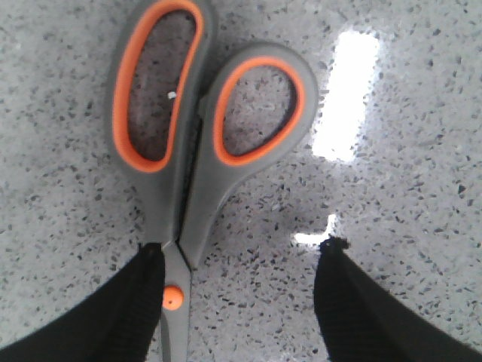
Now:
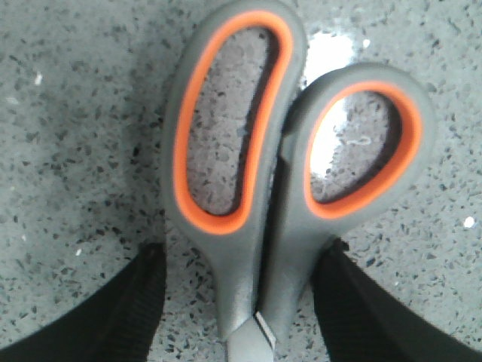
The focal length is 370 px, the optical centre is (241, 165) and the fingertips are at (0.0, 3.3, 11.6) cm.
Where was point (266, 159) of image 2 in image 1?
[184, 114]
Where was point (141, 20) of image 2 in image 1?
[95, 2]
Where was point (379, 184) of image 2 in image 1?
[275, 140]
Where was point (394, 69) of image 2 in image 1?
[290, 48]
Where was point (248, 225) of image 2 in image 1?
[169, 166]
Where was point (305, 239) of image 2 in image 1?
[214, 181]
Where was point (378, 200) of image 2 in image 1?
[271, 153]
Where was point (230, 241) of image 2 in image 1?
[156, 179]
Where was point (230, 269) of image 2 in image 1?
[156, 203]
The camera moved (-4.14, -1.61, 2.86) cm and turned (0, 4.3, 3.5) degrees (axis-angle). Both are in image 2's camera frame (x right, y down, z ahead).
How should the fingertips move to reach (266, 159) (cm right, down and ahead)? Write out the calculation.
Same point in image 1: (184, 114)
Lens distortion: small
Without the rotation = (184, 114) rotated by (0, -4.3, -3.5) degrees = (152, 118)
Disparity in x = 152 − 266 = -114 px
Pixels from centre = 152 − 241 = -89 px
Depth = (focal length × move right − pixels from centre × move ahead) ÷ disparity = (370 × (-4.14) − (-89) × 2.86) ÷ (-114) = (-1531.8 − (-254.54)) ÷ (-114) = -1277.26 ÷ (-114) = 11.2 cm
Right of the camera = (x − centre x) × depth ÷ focal length = (266 − 241) × 11.2 ÷ 370 = 0.8 cm
Down from the camera = (y − centre y) × depth ÷ focal length = (159 − 165) × 11.2 ÷ 370 = -0.2 cm
From the fingertips = (right, down, depth) − fingertips = (0.8, -0.2, 11.2) − (0.0, 3.3, 11.6) = (0.8, -3.5, -0.4) cm
If I closed now, would that point be between the fingertips? no
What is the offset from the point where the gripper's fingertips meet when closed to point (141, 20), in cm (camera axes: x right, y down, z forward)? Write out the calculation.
Same point in image 1: (95, 2)
Lens distortion: small
Without the rotation = (95, 2) rotated by (0, -4.3, -3.5) degrees = (52, 7)
Disparity in x = 52 − 141 = -89 px
Pixels from centre = 52 − 241 = -189 px
Depth = (focal length × move right − pixels from centre × move ahead) ÷ disparity = (370 × (-4.14) − (-189) × 2.86) ÷ (-89) = (-1531.8 − (-540.54)) ÷ (-89) = -991.26 ÷ (-89) = 11.1 cm
Right of the camera = (x − centre x) × depth ÷ focal length = (141 − 241) × 11.1 ÷ 370 = -3.0 cm
Down from the camera = (y − centre y) × depth ÷ focal length = (20 − 165) × 11.1 ÷ 370 = -4.3 cm
From the fingertips = (right, down, depth) − fingertips = (-3.0, -4.3, 11.1) − (0.0, 3.3, 11.6) = (-3.0, -7.6, -0.5) cm
If I closed now, would that point be between the fingertips? no
